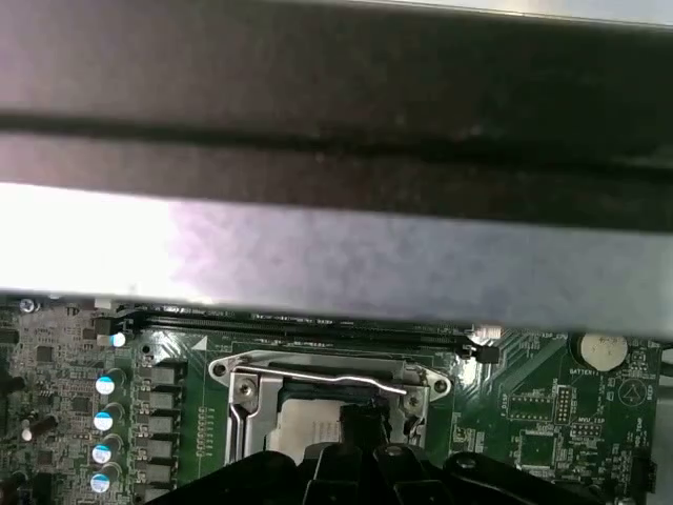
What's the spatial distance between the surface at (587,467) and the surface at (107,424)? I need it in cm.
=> 21 cm
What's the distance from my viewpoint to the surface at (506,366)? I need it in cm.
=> 18 cm
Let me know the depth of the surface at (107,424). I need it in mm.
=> 171 mm
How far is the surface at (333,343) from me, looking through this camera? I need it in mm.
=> 178 mm
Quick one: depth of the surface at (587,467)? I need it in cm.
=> 18 cm
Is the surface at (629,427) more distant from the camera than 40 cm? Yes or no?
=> no
